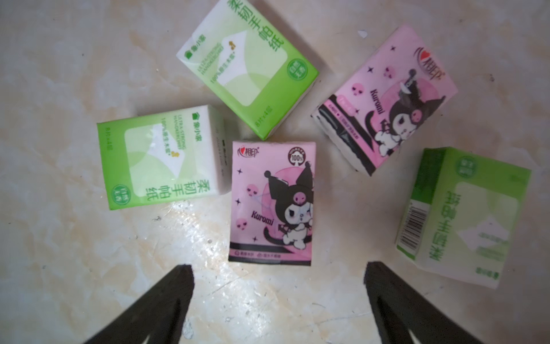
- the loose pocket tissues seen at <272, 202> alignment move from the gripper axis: 0.00 meters left, 0.02 meters up
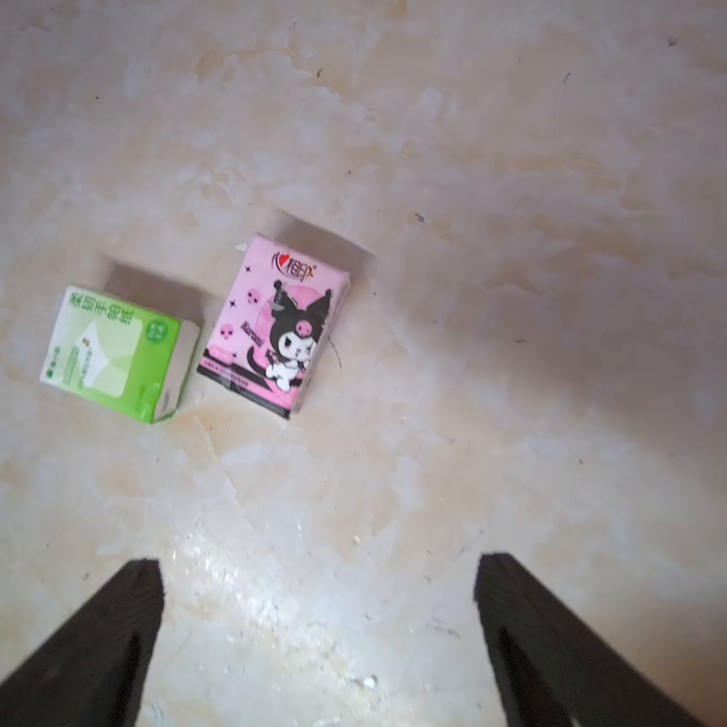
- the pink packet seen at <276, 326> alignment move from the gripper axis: 0.02 meters left, 0.01 meters up
